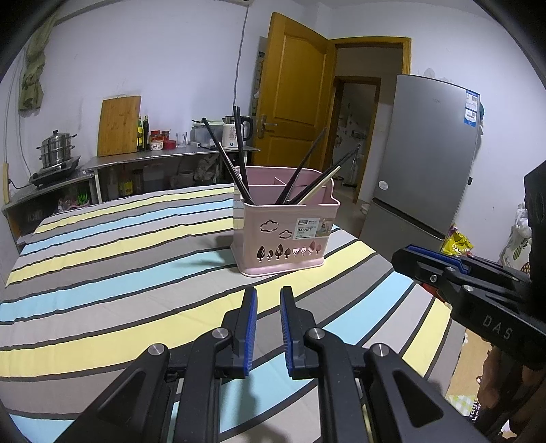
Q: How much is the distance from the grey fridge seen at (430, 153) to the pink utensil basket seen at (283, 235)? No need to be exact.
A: 99 centimetres
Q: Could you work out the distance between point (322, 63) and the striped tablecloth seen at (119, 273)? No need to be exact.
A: 214 centimetres
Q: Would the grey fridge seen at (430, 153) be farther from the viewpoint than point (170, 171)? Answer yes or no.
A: No
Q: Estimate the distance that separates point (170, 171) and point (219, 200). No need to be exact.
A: 117 centimetres
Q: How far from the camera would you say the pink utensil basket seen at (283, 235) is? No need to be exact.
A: 29 centimetres
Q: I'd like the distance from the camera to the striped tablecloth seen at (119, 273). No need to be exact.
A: 26 centimetres
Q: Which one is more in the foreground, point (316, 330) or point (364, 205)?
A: Point (316, 330)
